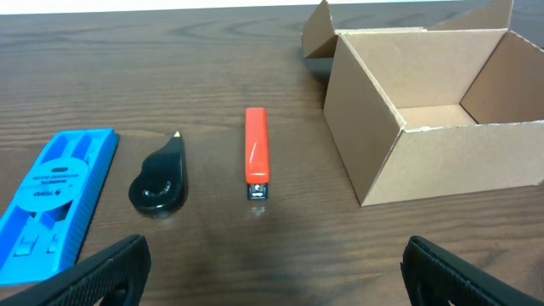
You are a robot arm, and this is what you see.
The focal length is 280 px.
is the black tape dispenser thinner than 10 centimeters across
yep
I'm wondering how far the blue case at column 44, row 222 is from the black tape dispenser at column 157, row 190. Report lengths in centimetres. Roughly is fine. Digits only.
8
